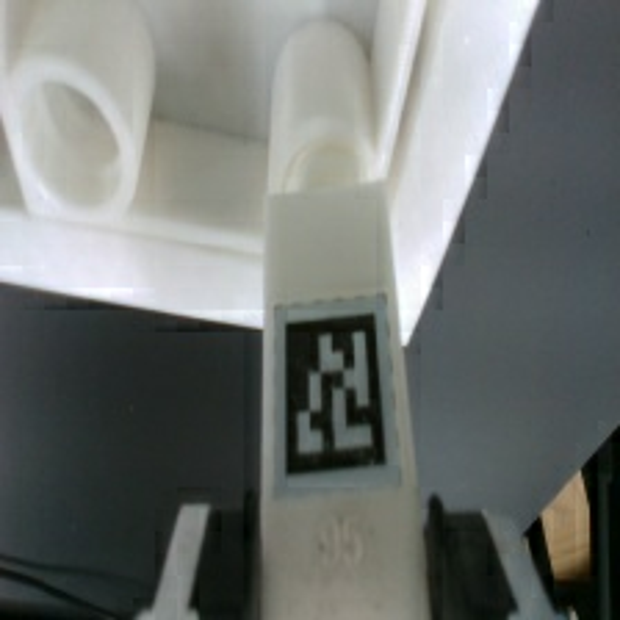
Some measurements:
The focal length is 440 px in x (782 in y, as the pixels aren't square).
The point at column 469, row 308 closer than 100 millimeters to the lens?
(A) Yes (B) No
(B) No
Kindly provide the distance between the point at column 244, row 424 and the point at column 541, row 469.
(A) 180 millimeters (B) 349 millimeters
(A) 180 millimeters
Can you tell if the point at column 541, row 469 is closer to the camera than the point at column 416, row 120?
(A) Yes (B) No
(B) No
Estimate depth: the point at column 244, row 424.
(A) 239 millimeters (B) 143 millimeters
(A) 239 millimeters
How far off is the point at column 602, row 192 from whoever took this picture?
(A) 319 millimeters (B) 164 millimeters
(B) 164 millimeters
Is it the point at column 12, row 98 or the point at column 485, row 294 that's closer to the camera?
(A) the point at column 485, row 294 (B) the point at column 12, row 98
(B) the point at column 12, row 98
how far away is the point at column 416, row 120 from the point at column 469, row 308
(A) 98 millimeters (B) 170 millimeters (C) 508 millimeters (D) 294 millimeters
(A) 98 millimeters
